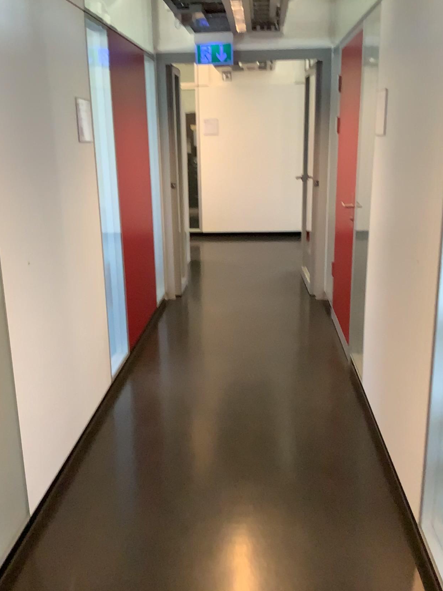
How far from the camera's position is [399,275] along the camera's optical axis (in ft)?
7.72

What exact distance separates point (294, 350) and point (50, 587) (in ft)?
7.90

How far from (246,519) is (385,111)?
1799mm

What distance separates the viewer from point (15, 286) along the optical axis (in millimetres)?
2159

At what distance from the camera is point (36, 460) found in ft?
7.75

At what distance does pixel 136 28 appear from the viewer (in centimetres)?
480

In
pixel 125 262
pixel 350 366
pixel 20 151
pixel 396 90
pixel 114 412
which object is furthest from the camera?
pixel 125 262

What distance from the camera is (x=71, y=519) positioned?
236cm

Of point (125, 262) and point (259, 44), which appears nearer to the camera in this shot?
point (125, 262)

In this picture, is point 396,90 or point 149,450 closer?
point 396,90

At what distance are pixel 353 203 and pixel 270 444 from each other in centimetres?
166

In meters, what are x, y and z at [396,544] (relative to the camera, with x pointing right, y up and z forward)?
(0.67, -0.94, 2.21)

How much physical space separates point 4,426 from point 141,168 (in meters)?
2.79

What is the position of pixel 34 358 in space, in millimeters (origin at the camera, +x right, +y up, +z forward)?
(-761, -257, 2329)

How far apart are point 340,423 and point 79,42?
2.38 m

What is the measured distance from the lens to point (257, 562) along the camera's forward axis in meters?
2.11

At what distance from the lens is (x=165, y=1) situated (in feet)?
11.4

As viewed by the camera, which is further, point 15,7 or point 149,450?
point 149,450

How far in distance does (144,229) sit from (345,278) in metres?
1.70

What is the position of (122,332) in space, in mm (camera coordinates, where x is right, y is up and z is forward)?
(-680, -251, 3942)

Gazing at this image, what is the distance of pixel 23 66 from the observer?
2.18 metres

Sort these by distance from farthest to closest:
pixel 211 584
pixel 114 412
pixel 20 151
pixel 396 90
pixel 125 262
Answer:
pixel 125 262 → pixel 114 412 → pixel 396 90 → pixel 20 151 → pixel 211 584

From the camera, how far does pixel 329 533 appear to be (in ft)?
7.42
